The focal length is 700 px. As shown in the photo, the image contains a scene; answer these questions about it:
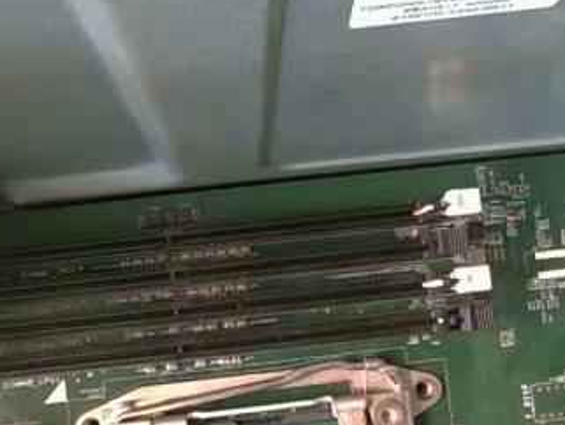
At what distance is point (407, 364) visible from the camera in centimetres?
19.6

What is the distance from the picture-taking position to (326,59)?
11.6cm

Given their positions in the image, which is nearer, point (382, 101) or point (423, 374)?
point (382, 101)

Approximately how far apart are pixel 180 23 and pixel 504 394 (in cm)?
14.7

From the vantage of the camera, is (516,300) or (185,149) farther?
(516,300)

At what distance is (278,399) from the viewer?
0.190 metres

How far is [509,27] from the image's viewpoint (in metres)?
0.112

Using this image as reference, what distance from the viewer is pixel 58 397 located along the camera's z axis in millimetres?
189

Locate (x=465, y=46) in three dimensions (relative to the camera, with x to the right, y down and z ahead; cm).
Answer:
(3.0, -2.7, 11.9)

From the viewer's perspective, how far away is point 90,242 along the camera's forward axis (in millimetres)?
194

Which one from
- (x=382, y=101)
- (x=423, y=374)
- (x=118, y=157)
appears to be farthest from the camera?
(x=423, y=374)

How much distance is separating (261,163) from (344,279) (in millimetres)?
41

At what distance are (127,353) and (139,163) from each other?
5.4 cm

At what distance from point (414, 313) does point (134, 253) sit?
0.263 ft

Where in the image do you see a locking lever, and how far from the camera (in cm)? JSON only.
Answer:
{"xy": [291, 376], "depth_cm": 18.9}

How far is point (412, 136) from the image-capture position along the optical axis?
17.7 cm

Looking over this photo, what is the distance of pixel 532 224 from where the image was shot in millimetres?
204

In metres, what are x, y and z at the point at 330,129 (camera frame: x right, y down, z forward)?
(0.011, -0.018, 0.161)
